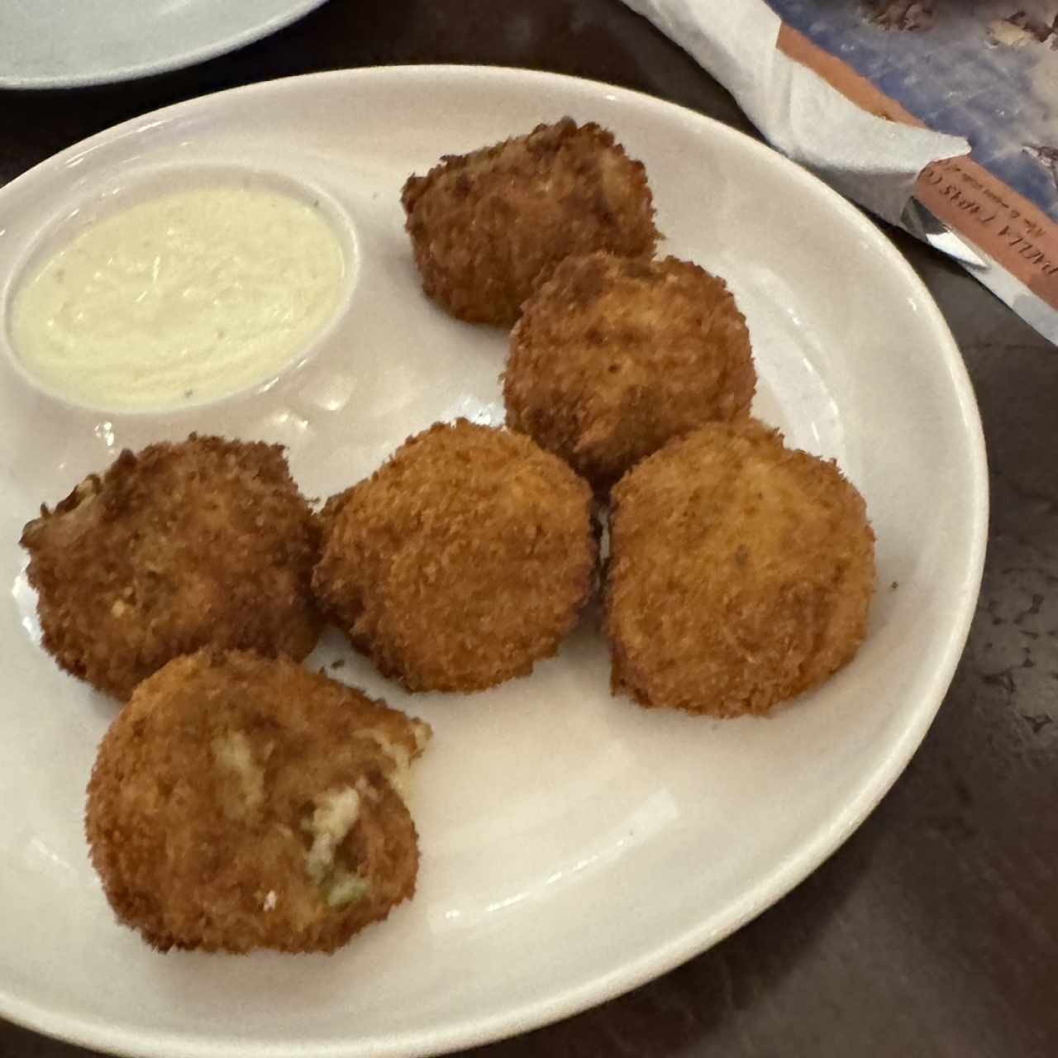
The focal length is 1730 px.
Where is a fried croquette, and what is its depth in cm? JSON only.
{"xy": [251, 807], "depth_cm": 24.0}
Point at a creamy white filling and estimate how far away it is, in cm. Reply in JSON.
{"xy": [180, 299], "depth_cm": 32.3}
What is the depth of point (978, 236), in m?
0.325
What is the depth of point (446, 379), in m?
0.314
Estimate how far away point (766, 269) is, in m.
0.317
